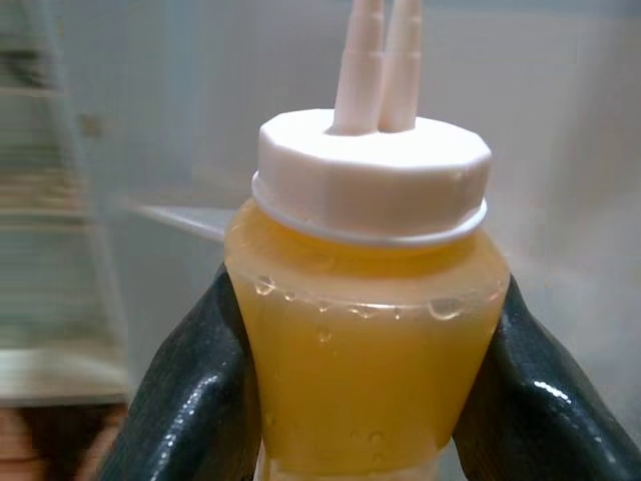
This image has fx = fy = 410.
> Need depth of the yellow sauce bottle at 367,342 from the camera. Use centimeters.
Close to 5.5 centimetres.
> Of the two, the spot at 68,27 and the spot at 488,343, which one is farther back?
That's the spot at 68,27.
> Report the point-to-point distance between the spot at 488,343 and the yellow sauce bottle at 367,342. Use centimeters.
They're about 2.0 centimetres apart.
